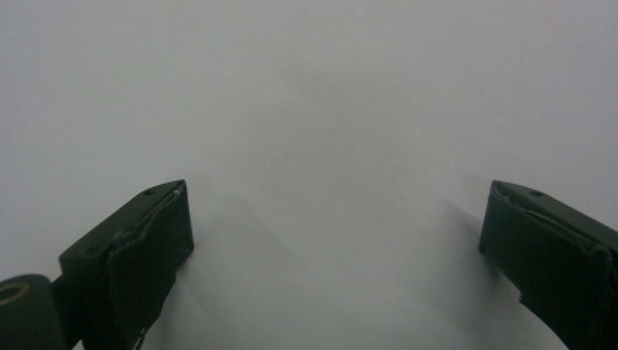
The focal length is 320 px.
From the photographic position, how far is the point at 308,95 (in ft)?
0.415

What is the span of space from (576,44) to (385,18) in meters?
0.084

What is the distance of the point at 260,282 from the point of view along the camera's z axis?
103 millimetres

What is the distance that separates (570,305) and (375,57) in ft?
0.356

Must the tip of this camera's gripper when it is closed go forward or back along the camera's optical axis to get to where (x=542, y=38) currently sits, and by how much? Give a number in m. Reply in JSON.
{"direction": "forward", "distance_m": 0.029}

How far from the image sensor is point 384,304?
0.333 ft

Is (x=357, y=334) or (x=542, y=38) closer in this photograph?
(x=357, y=334)

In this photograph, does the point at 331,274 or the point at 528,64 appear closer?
the point at 331,274

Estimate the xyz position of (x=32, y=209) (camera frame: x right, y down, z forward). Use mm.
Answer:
(-97, 12, 110)

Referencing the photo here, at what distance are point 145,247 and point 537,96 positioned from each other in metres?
0.148

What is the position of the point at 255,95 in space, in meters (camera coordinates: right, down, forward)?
(-0.022, -0.032, 0.130)

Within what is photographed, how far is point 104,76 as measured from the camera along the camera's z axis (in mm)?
132

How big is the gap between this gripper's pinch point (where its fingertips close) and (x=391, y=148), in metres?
0.030

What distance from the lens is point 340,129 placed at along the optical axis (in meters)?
0.122

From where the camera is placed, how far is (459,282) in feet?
0.343

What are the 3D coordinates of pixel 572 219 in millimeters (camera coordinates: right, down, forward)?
(53, 9, 63)

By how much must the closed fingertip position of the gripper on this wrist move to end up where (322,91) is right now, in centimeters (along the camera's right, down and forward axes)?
(-0.3, -4.0, 1.5)

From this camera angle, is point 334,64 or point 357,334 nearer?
point 357,334

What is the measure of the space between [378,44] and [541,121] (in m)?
0.074

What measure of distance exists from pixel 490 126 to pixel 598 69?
56 millimetres

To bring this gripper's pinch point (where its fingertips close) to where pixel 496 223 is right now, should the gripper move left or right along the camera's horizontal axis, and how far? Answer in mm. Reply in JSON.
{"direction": "right", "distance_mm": 38}

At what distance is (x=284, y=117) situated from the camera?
4.99 inches

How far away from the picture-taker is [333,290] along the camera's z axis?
103 mm

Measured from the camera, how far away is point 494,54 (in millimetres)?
137
